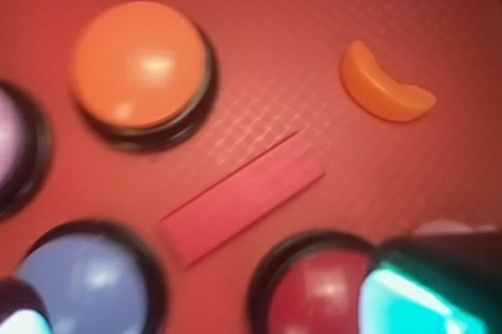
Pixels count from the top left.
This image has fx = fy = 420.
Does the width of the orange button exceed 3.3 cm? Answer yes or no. yes
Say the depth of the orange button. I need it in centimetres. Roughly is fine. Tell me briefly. From where the picture was taken, the orange button is about 22 cm away.
